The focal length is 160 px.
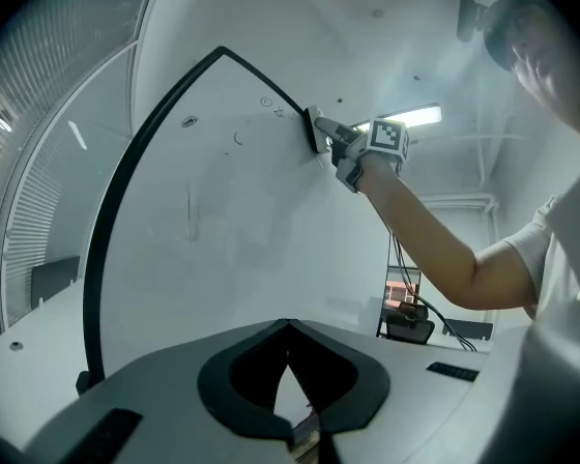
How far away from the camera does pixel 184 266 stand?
0.163 meters

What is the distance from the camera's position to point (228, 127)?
0.684 ft

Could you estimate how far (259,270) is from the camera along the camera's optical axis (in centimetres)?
23.9

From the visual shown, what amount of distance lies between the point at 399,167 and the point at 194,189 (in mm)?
355

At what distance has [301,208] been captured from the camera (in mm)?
319

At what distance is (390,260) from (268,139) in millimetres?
3002

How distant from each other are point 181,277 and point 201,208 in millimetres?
88

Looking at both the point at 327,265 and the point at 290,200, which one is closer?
the point at 290,200

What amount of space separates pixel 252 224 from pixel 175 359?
7.92 inches

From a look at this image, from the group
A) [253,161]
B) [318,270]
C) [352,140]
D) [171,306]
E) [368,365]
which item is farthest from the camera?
[318,270]

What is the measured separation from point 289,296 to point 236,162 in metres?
0.251

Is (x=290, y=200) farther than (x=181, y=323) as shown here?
Yes

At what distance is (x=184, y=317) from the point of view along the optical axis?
0.155 metres

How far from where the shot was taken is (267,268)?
0.251 meters

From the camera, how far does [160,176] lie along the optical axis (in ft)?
0.477

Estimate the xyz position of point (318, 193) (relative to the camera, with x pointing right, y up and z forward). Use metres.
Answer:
(0.067, 0.092, 0.364)

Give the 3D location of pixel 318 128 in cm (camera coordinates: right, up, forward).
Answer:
(6.5, 23.3, 31.9)

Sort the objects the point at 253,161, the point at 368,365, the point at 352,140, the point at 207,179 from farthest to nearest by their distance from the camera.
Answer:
the point at 352,140 > the point at 253,161 > the point at 207,179 > the point at 368,365

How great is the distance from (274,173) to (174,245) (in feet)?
0.650

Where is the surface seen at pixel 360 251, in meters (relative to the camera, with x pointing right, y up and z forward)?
(0.264, -0.069, 0.551)

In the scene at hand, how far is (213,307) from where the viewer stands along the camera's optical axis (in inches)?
7.19

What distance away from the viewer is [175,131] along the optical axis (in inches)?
6.10

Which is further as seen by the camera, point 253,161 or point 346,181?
point 346,181
